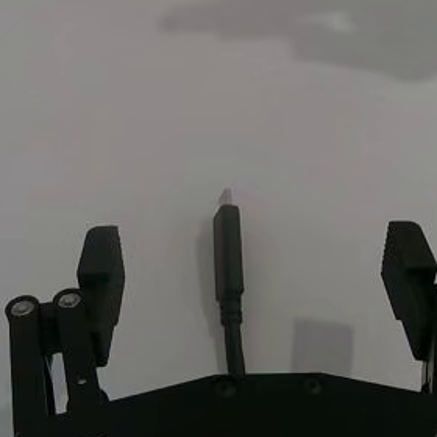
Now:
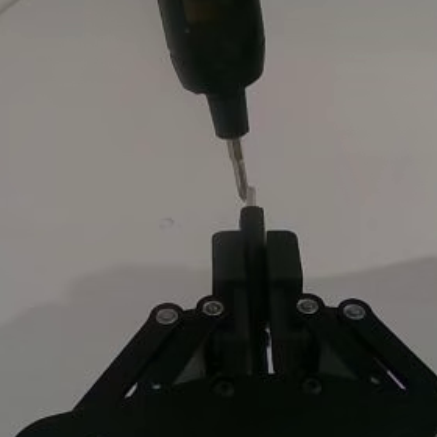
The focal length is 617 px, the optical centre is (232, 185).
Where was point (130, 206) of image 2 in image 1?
[119, 1]
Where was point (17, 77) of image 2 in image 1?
out of view
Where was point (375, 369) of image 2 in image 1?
on the gripper
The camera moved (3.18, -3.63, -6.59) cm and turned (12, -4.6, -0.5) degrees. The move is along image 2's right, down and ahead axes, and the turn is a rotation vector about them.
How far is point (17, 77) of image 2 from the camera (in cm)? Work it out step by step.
Match in image 1: out of view, so can't triangulate
Estimated depth ≈ 47.8 cm
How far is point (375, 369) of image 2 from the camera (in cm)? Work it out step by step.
Match in image 1: it moves with the camera, so can't triangulate
Estimated depth ≈ 13.0 cm
